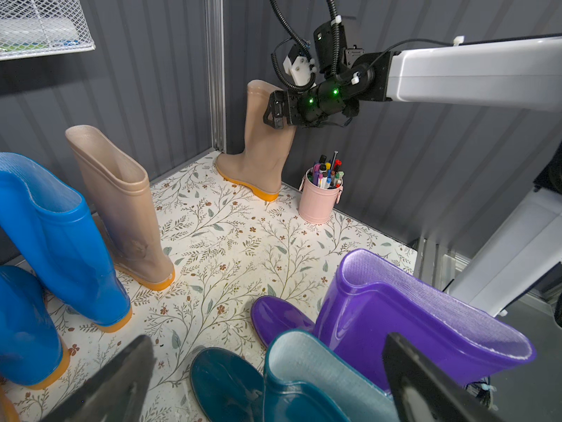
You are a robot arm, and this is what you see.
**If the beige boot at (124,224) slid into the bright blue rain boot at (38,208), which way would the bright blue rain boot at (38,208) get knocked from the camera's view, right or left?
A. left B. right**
A

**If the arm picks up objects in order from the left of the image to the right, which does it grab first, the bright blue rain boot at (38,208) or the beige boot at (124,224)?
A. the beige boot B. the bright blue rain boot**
B

